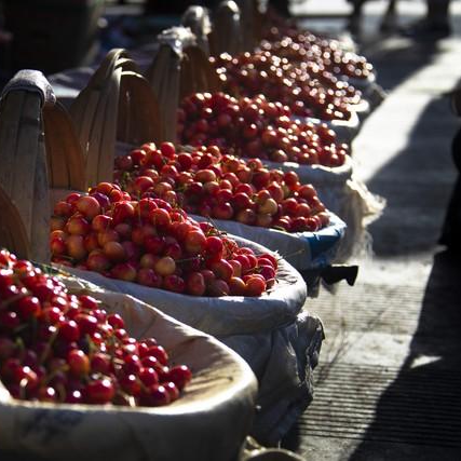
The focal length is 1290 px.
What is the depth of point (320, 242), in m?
3.869
